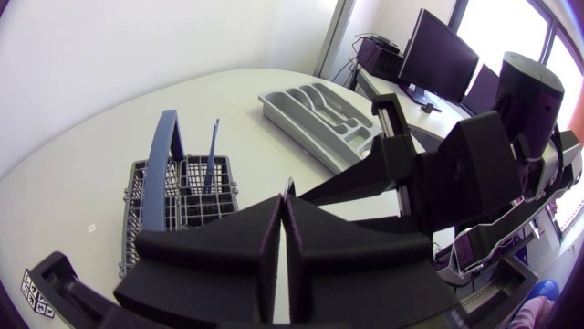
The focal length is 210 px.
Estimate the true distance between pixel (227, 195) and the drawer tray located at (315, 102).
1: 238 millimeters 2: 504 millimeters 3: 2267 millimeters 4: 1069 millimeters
2

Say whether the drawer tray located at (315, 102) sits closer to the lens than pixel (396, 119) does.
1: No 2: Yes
1

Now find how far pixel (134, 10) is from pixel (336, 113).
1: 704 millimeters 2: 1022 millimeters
1

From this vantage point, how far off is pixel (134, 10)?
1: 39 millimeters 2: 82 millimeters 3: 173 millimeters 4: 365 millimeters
4

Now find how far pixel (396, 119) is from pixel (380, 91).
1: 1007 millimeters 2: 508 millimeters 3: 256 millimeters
1

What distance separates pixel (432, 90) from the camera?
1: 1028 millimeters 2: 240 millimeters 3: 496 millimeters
1

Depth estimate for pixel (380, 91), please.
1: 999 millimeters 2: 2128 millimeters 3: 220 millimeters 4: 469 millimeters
1

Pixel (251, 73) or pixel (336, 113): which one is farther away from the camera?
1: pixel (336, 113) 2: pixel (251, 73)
2

